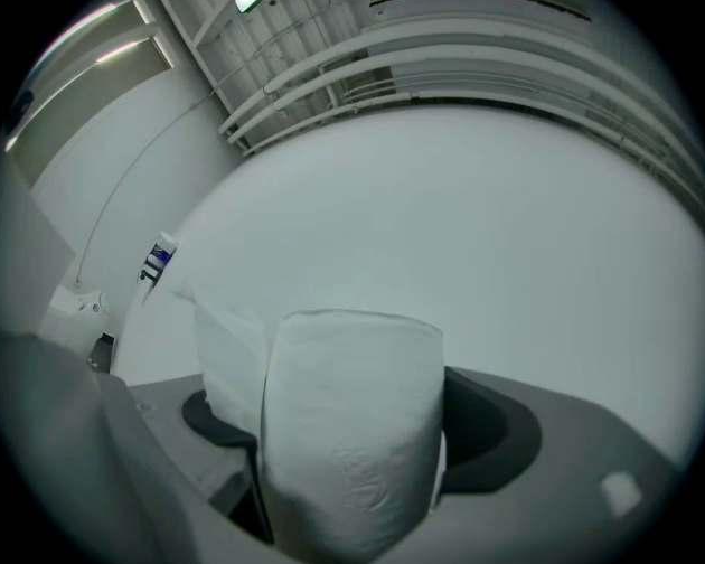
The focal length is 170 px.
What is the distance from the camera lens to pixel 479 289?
0.517ft

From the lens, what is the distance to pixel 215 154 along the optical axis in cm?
137.8

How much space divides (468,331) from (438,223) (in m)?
0.16

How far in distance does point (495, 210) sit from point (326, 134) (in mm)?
1047

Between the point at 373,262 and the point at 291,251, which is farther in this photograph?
the point at 291,251

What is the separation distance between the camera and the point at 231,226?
453mm

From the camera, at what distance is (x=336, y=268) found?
0.23 m

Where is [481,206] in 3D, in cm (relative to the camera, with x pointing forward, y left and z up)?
(21.7, -20.5, 12.1)

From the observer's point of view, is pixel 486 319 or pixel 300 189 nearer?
pixel 486 319

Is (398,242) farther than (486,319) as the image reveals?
Yes

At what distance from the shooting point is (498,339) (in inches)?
4.98

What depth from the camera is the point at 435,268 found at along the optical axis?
7.34 inches

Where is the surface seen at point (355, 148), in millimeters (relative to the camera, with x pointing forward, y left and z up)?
(503, -9, 471)

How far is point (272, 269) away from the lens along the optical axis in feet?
0.89

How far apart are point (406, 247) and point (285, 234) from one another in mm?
231

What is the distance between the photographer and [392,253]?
8.48 inches

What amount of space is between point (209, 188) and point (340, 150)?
6.233 ft
